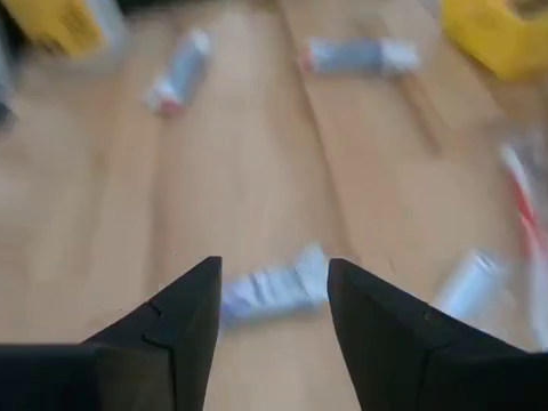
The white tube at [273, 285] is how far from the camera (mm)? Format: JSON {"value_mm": 213}
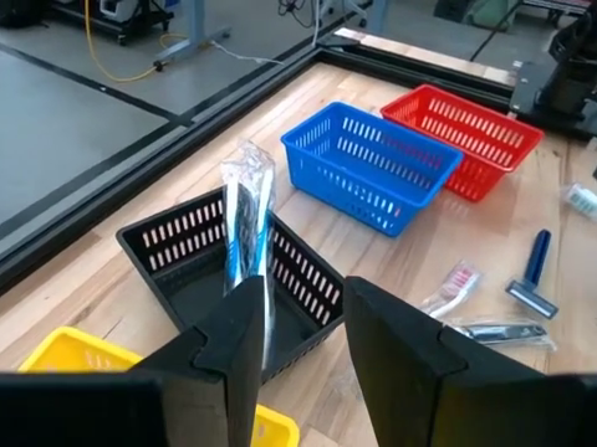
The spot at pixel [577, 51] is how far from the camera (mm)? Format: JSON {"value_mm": 522}
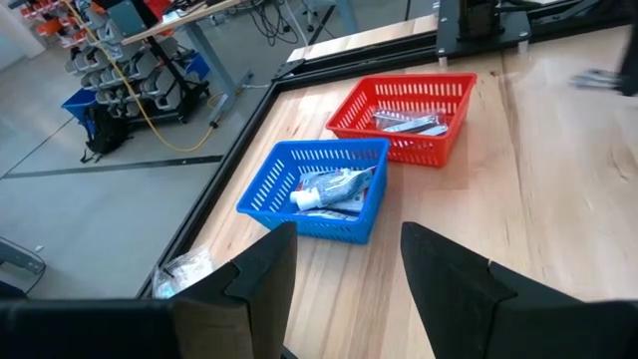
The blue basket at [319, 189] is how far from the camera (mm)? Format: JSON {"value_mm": 369}
